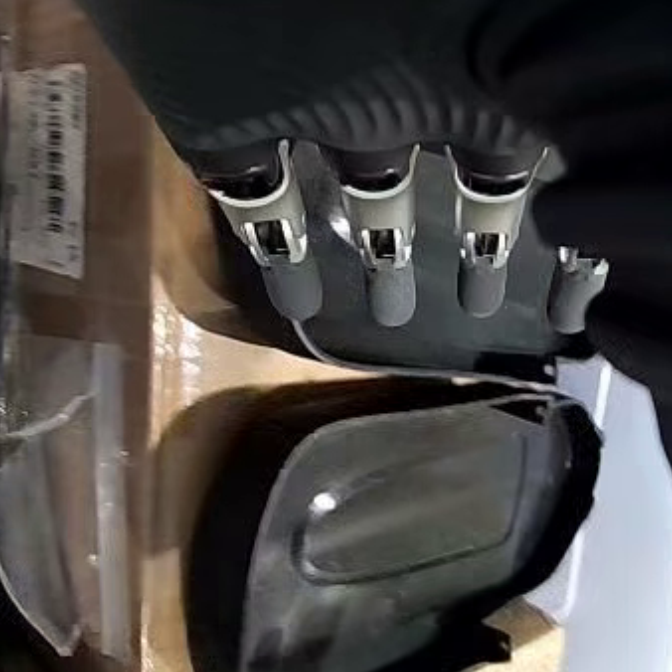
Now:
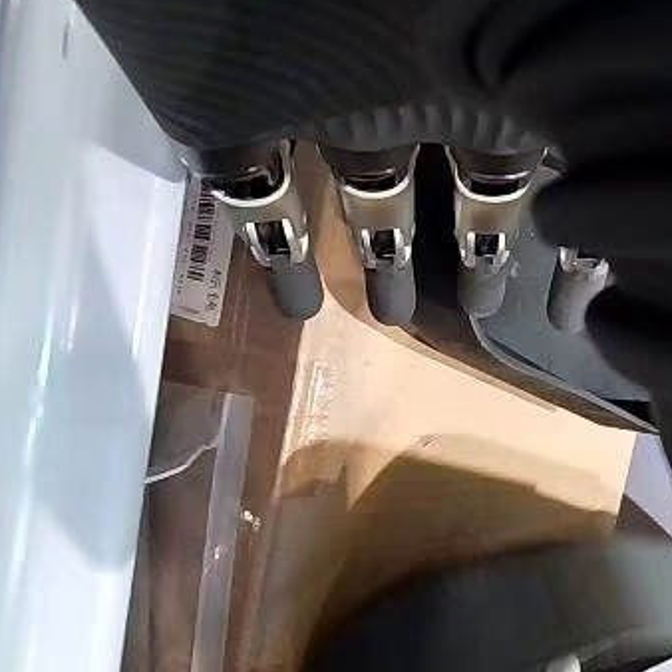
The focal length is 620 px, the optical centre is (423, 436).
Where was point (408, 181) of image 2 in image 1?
on the gripper
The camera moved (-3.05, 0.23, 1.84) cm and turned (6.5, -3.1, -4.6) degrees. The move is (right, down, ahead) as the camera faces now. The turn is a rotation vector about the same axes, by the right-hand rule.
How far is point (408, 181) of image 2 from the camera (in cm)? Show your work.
Same point in image 1: it moves with the camera, so can't triangulate
Estimated depth ≈ 13.5 cm
